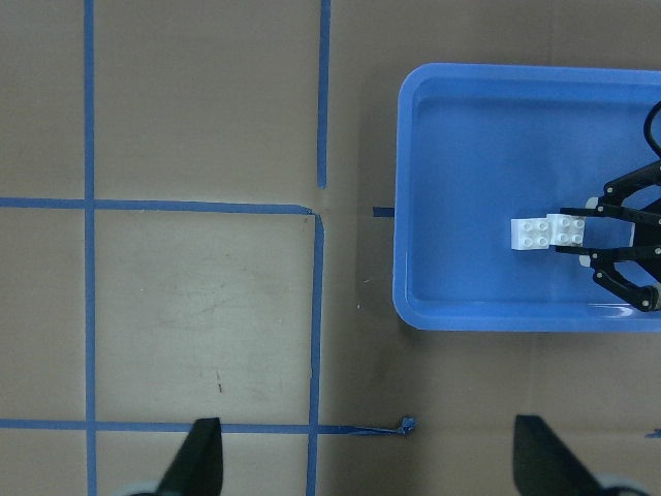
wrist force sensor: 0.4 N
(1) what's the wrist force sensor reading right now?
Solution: the wrist force sensor reads 0.4 N.
(2) Is the tray located at [516, 78] positioned to the left or right of the gripper in this frame?
Solution: right
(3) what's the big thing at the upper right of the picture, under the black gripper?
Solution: a blue plastic bin
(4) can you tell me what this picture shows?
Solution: a black robot gripper reaches over two small white studded bricks in a blue bin, which sits on a brownish surface marked with lines of blue tape.
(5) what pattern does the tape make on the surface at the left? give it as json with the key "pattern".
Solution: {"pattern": "grid"}
(6) How far past the fingertips, in the pointing direction, is the tray located at [516, 78], in cm?
Solution: 34
